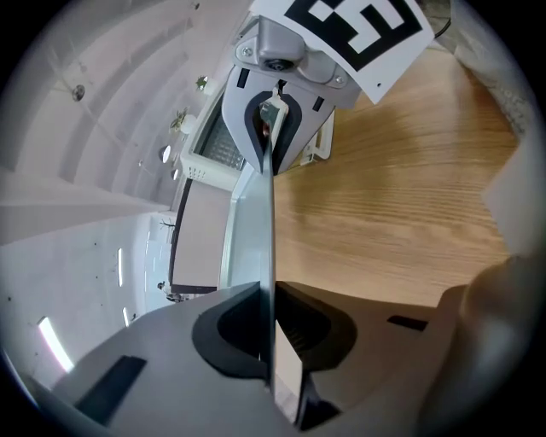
Query: camera distance: the surface at (208, 241) less than the surface at (377, 153)? Answer in JSON.
Result: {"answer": false}
Query: dist the surface at (332, 146) to the surface at (185, 253), in inches? Answer in JSON.
Result: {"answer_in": 25.4}
Query: From the camera, how far is the surface at (185, 253), in inches? Answer in JSON.
Result: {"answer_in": 19.8}
Query: Please give distance of the surface at (208, 241) from the surface at (355, 206). [inches] Answer in JSON.
Result: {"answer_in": 22.5}
